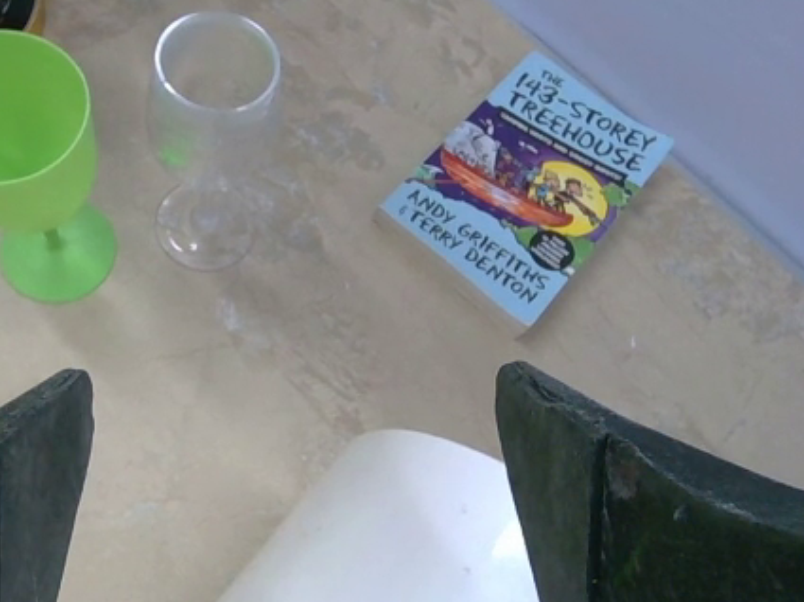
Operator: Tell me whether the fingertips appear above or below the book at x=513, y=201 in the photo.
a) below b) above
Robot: a
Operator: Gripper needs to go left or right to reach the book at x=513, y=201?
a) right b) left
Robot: a
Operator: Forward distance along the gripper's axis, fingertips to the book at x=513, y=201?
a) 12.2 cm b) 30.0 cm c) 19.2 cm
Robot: b
